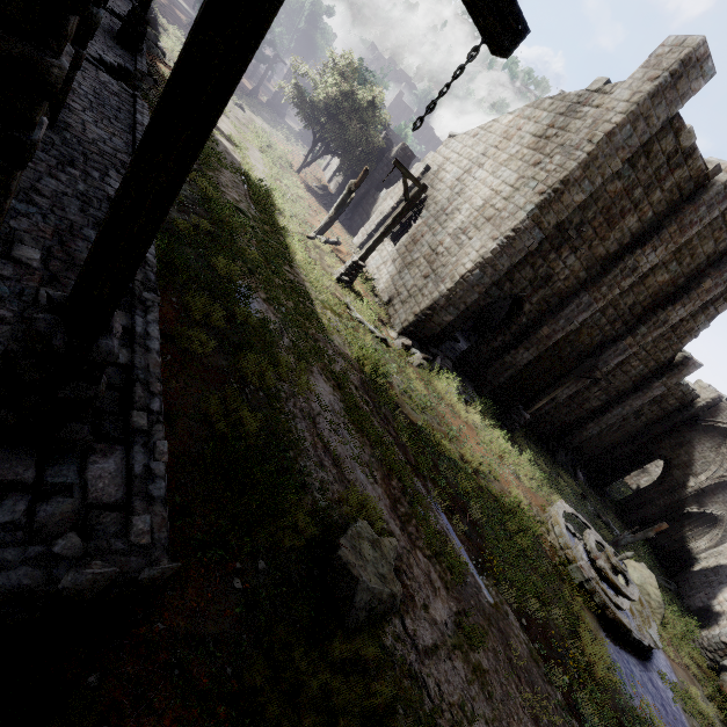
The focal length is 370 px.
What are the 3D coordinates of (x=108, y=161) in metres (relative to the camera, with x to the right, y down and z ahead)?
(-4.96, -3.92, 7.16)

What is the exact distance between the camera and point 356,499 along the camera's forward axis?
20.6 ft

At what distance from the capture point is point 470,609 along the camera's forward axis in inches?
261

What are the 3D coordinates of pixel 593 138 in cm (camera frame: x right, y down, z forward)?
(727, -712, 1177)

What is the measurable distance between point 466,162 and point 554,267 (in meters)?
6.97

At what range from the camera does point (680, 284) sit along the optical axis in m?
16.5

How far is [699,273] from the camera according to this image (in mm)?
16249

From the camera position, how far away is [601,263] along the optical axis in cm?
1507

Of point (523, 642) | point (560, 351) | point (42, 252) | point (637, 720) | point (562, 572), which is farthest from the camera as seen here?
point (560, 351)

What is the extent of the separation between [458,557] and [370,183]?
78.8 ft

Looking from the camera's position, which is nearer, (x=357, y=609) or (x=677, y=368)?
(x=357, y=609)

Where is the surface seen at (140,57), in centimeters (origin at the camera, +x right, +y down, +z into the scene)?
(-790, -1087, 1307)

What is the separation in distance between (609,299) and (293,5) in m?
63.5

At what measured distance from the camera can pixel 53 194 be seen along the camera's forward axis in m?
5.50

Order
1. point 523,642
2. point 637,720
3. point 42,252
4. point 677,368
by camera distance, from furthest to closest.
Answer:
point 677,368 > point 637,720 > point 523,642 > point 42,252

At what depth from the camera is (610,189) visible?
13.1 meters

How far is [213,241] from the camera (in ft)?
32.7

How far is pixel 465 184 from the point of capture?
1703cm

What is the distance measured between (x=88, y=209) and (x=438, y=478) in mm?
8708

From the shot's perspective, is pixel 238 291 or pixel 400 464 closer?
pixel 400 464

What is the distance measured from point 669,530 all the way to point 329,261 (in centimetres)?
2754

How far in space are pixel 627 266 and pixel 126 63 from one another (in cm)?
1936

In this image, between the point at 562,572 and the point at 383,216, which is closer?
the point at 562,572
